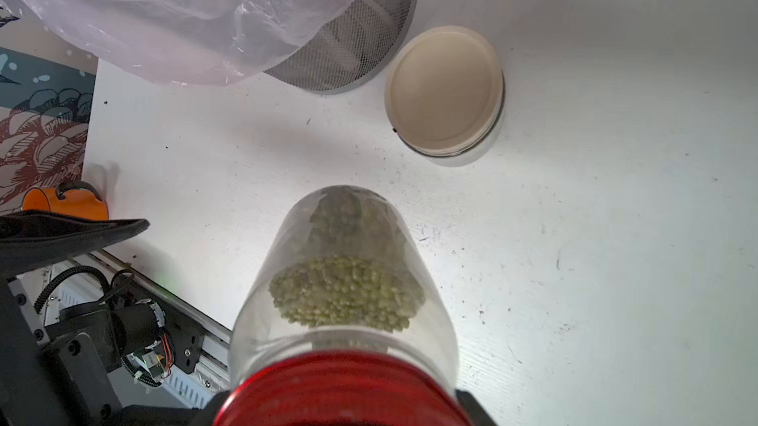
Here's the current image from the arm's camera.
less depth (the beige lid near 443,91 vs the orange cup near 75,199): The beige lid
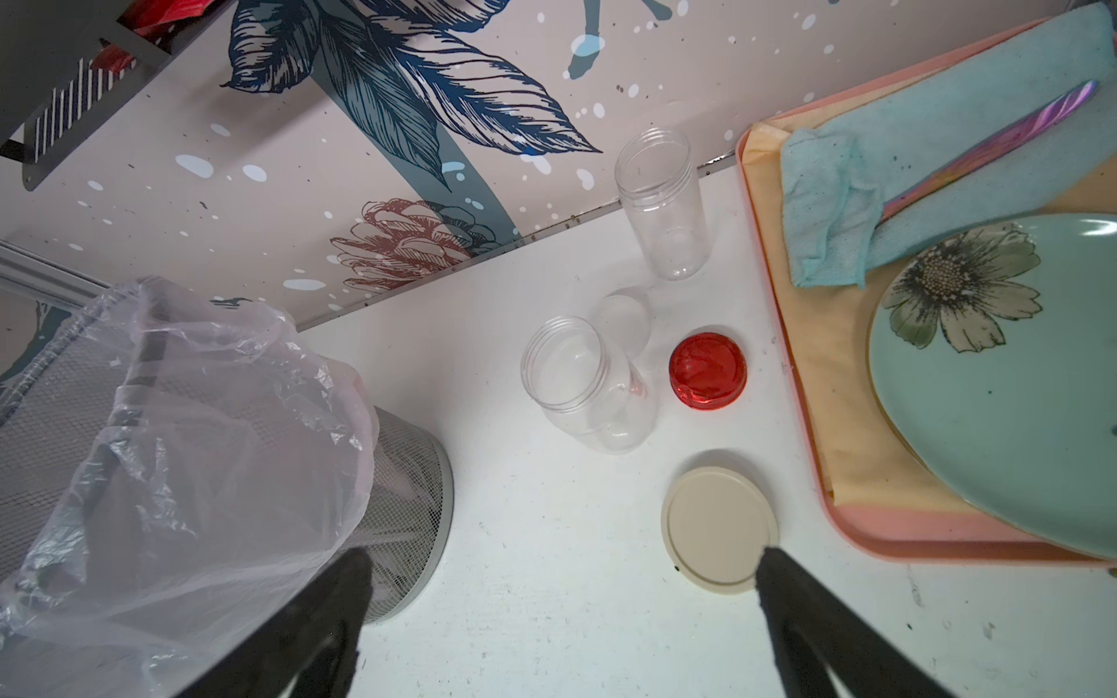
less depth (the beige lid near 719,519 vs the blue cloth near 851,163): The beige lid
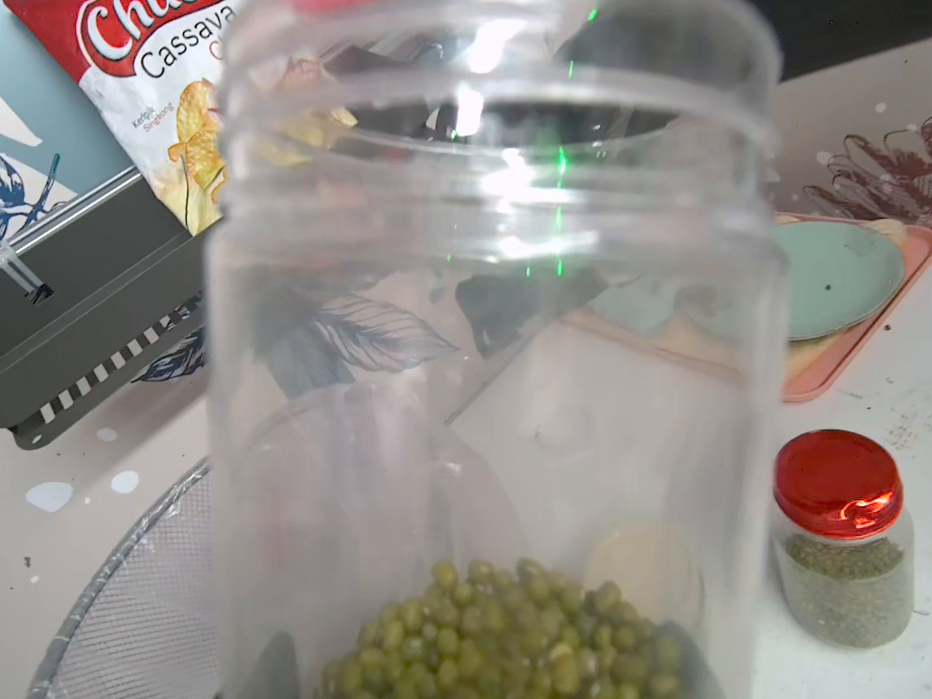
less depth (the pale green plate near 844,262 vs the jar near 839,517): The jar
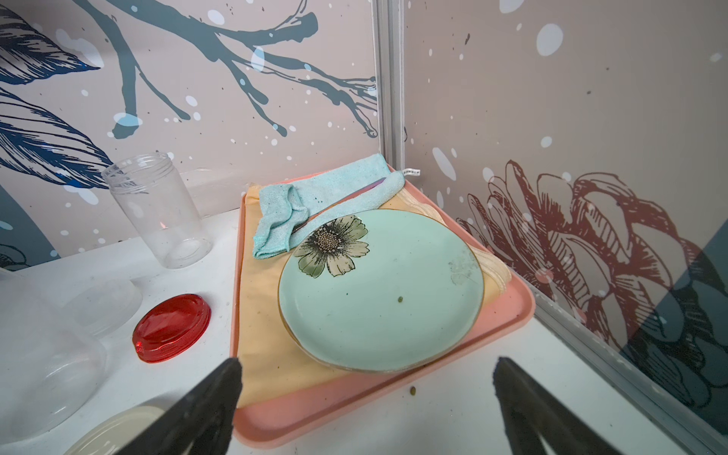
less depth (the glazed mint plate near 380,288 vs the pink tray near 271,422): The pink tray
